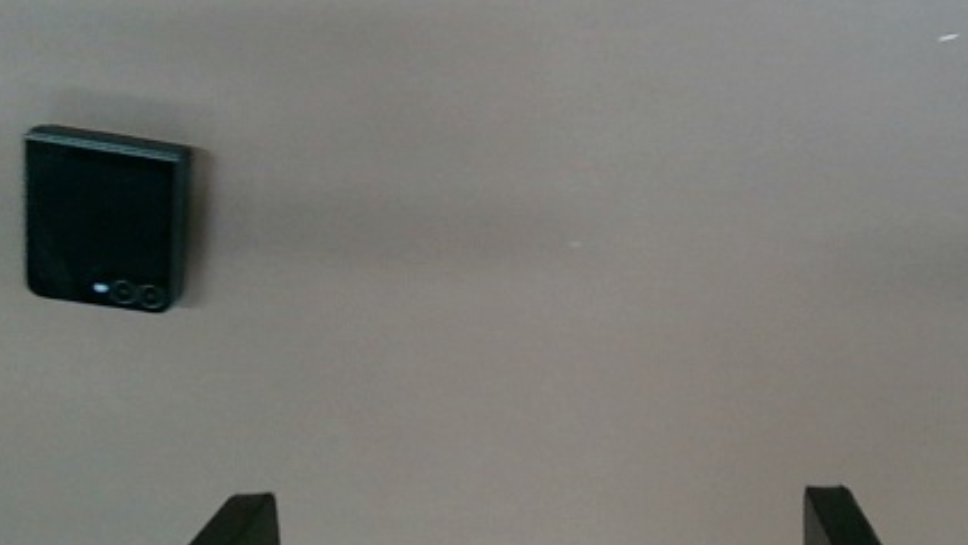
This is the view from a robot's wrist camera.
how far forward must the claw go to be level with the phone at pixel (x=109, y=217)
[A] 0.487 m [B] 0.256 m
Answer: [B] 0.256 m
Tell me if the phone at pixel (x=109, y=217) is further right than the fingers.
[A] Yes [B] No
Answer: [B] No
